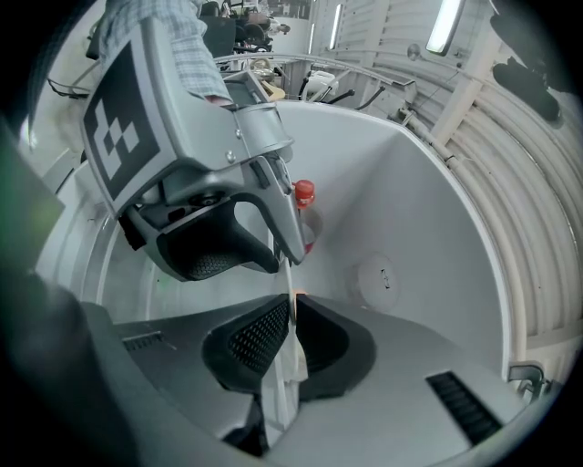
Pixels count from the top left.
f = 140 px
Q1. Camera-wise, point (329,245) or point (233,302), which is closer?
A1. point (233,302)

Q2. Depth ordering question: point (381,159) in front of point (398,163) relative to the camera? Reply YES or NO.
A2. NO

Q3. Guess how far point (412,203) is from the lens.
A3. 17.2cm

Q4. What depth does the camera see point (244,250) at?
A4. 13.8cm

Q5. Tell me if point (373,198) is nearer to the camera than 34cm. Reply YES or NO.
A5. YES

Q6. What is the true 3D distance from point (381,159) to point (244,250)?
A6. 28.1cm

